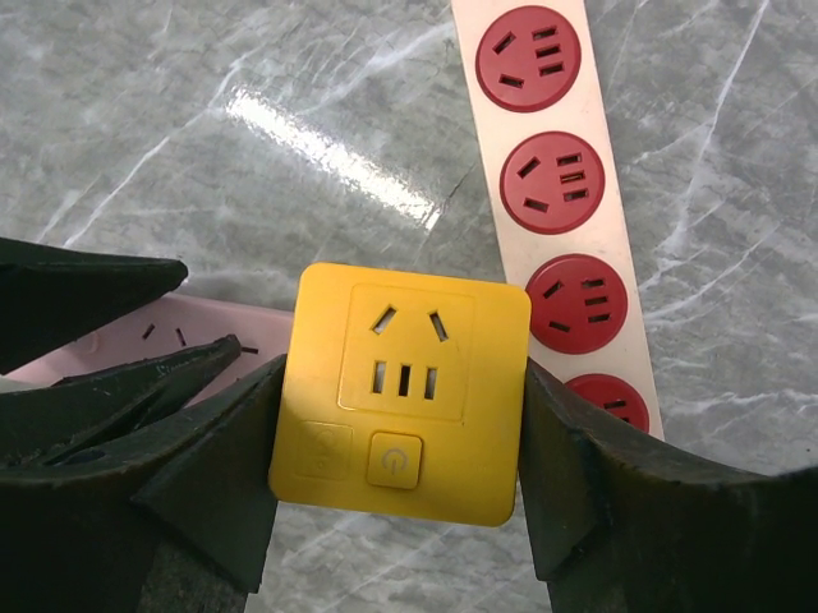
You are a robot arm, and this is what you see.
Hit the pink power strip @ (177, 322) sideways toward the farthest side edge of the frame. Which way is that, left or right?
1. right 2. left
1. right

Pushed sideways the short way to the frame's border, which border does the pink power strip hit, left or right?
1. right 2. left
2. left

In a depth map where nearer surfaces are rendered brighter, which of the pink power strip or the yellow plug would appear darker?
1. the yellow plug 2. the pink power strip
2. the pink power strip

